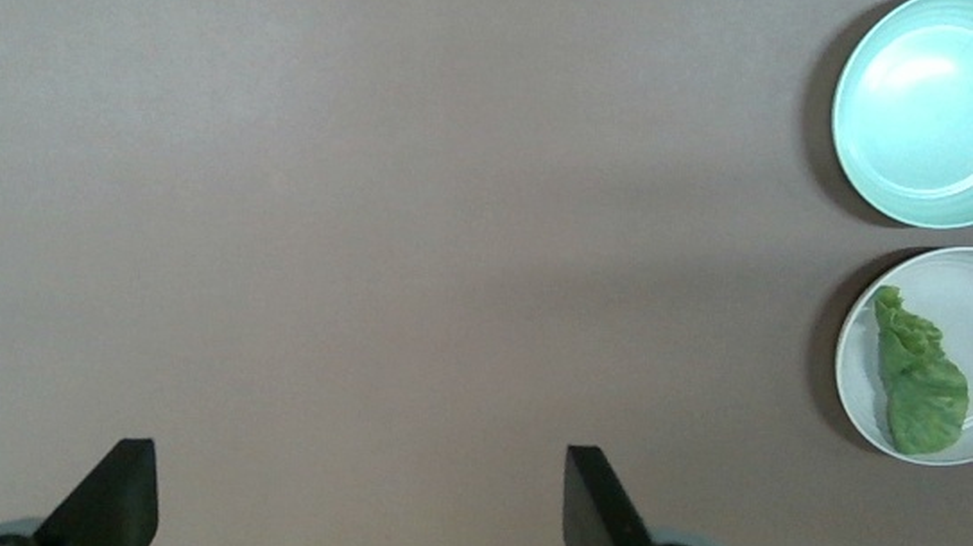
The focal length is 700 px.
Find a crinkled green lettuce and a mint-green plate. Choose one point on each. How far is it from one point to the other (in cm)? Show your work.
Crinkled green lettuce: pixel (927, 389), depth ≈ 59.5 cm
Mint-green plate: pixel (904, 102), depth ≈ 58.3 cm
Gap in the image plane ≈ 24.8 cm
Depth gap = 59.5 − 58.3 = 1.2 cm
Distance = √(gap in the image plane² + depth gap²) = √(24.8² + 1.2²) = 24.8 cm
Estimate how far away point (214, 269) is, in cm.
61.6
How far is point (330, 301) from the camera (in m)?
0.620
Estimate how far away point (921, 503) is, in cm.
64.3
